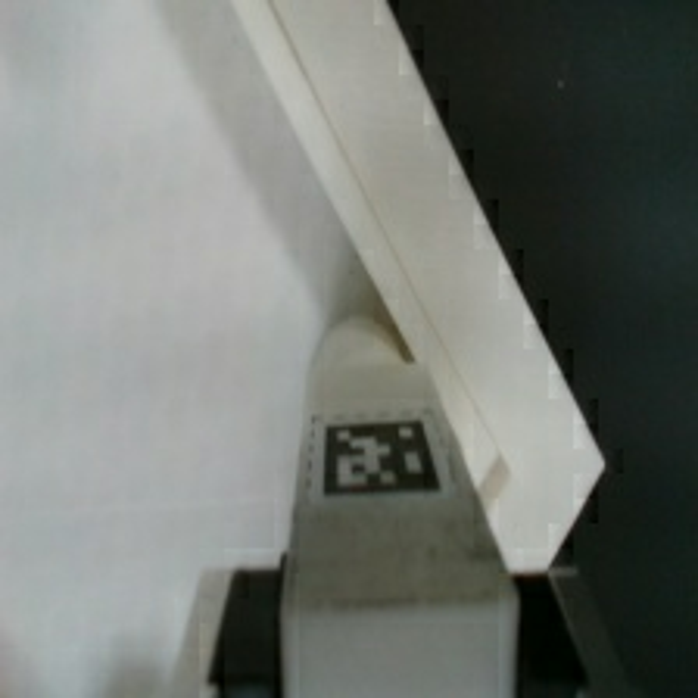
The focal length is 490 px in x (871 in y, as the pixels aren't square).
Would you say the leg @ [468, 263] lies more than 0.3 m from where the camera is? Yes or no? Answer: no
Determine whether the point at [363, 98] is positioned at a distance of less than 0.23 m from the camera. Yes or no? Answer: yes
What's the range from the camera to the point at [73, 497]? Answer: 0.150 m
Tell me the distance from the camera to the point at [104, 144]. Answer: 0.138 m
